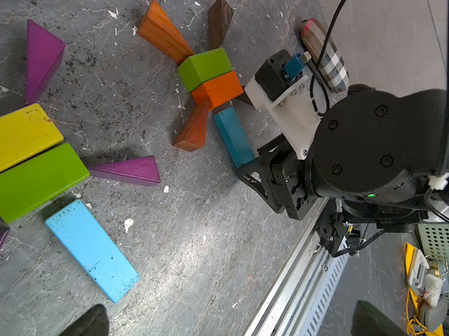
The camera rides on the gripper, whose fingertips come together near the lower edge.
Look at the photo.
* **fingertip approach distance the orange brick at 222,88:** 0.256m.
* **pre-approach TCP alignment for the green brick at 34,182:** Left 0.138m, up 0.009m.
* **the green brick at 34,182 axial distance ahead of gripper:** 0.093m.
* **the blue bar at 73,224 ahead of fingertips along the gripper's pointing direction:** 0.100m.
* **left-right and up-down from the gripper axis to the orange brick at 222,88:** Left 0.009m, up 0.046m.
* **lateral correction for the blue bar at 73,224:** Left.
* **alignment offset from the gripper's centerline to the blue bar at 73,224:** Left 0.126m, down 0.031m.
